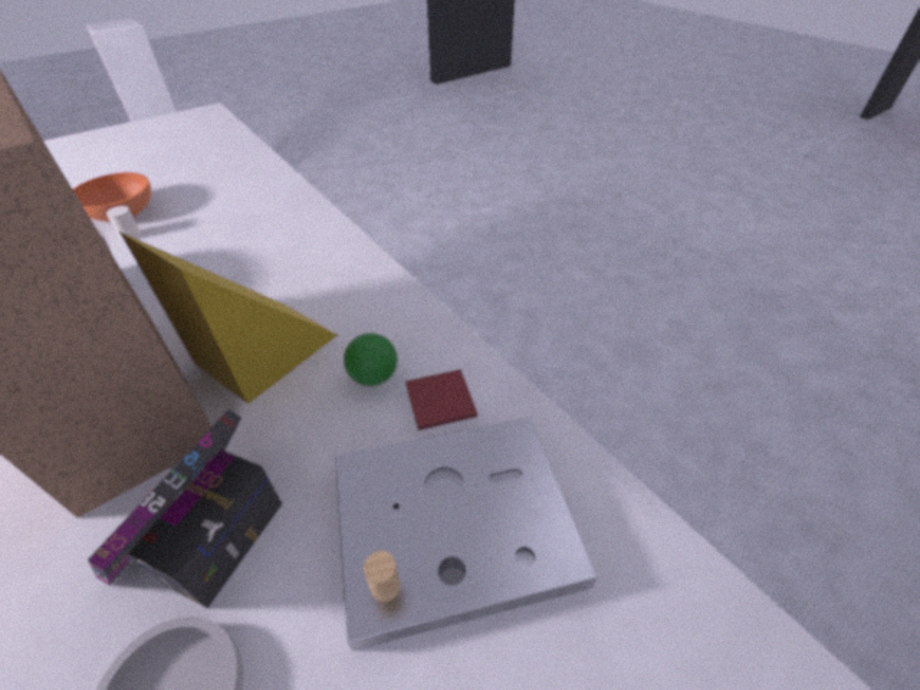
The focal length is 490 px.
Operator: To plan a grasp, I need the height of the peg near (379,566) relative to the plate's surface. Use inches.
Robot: 1.1 in
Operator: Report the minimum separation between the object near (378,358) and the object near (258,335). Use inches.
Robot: 1.6 in
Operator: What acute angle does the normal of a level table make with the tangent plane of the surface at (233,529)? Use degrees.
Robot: 0°
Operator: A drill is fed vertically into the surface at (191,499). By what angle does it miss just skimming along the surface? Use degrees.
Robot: 90°
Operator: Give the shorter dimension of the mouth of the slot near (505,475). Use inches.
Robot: 0.3 in
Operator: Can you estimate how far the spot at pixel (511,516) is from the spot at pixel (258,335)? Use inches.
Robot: 8.8 in
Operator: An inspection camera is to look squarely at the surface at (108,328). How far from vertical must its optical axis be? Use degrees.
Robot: 90°
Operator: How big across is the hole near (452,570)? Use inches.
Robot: 0.6 in
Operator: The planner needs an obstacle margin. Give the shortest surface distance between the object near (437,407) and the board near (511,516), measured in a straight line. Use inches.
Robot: 0.7 in
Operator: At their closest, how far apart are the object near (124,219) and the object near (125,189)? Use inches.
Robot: 0.4 in
